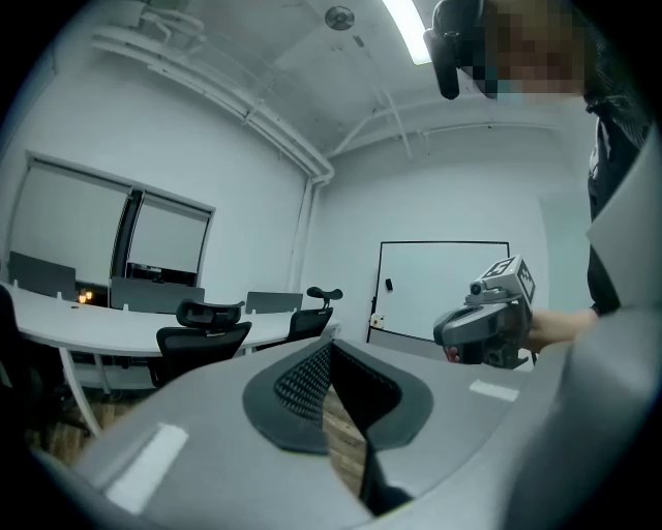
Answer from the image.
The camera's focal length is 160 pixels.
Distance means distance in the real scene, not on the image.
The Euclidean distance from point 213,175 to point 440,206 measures 8.3ft.
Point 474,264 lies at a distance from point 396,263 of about 2.4ft.
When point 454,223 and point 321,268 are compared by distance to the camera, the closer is point 454,223.
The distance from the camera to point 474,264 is 3.6ft.
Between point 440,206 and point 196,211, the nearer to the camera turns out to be point 196,211.
